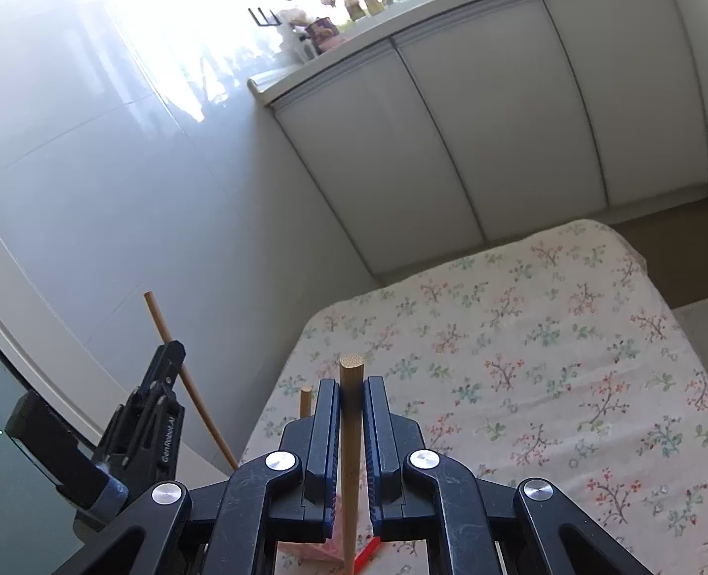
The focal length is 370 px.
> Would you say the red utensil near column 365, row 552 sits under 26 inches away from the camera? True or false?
True
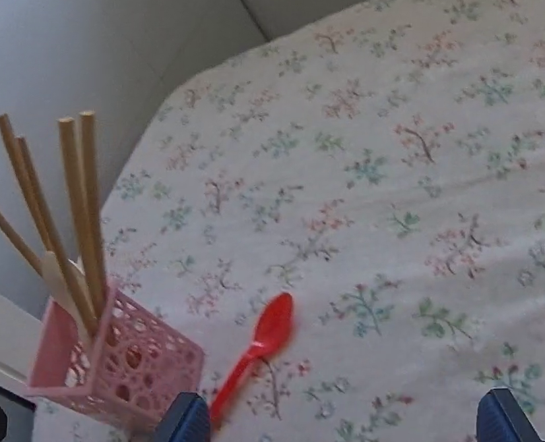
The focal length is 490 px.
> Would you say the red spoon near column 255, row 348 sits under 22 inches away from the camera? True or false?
True
